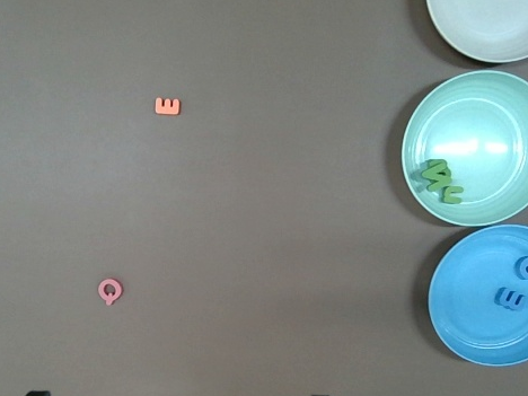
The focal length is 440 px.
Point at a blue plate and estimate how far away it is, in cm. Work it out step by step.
Location: (496, 293)
Endpoints: (497, 226), (497, 364)
Size in pixels = 364 - 226 = 138 px
Physical size ≈ 19.5 cm
Distance = focal length * physical size / size in pixels = 440 * 19.5 / 138 = 62.2 cm
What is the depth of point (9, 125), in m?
0.61
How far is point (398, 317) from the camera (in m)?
0.62
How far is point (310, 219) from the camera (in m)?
0.61
